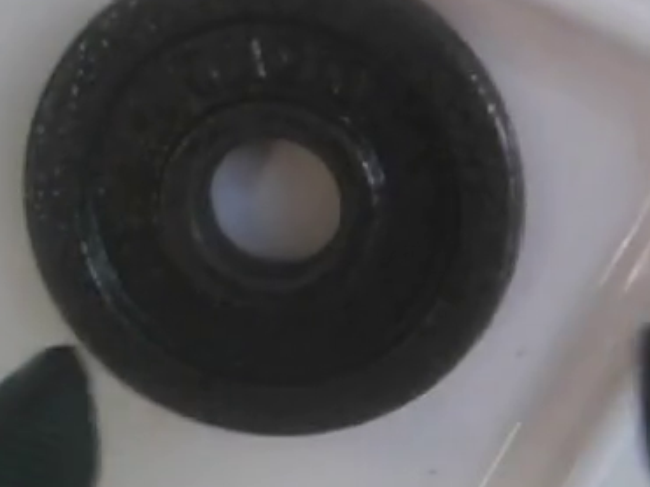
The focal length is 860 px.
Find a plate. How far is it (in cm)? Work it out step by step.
Location: (407, 97)
Edge pixels: (25, 193), (522, 193)
Size in pixels = 522 - 25 = 497 px
Physical size: about 9.1 cm
Distance from the camera = focal length * physical size / size in pixels = 860 * 9.1 / 497 = 15.7 cm
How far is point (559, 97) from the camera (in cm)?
15.6
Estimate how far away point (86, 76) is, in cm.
15.6
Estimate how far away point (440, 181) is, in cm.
15.5
